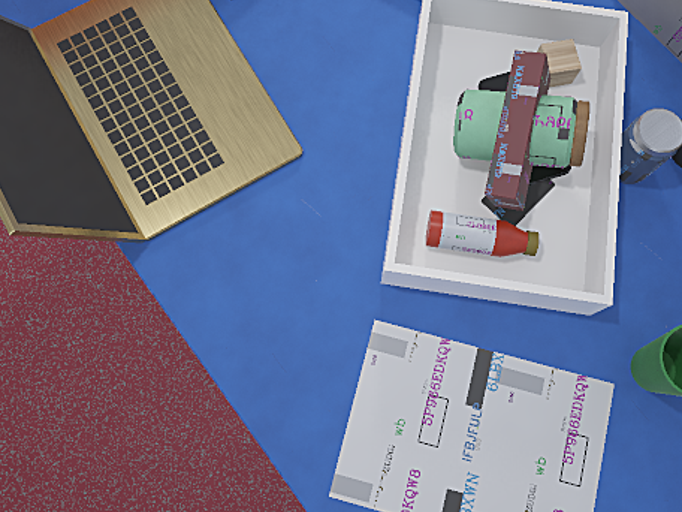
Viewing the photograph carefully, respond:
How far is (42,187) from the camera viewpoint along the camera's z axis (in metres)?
0.76

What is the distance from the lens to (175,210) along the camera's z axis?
0.89m

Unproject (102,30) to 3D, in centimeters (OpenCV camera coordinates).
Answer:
(-32.0, -30.2, 94.4)

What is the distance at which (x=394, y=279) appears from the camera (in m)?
0.84

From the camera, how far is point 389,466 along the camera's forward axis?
824mm

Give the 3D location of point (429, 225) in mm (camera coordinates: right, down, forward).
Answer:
(107, -37, 845)

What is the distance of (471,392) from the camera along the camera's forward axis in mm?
843

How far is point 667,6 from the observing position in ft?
2.96

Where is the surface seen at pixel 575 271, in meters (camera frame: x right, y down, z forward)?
(0.292, 0.019, 0.875)

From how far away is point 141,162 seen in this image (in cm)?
90.1

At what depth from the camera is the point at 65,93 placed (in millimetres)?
920

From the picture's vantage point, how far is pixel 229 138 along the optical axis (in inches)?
35.76
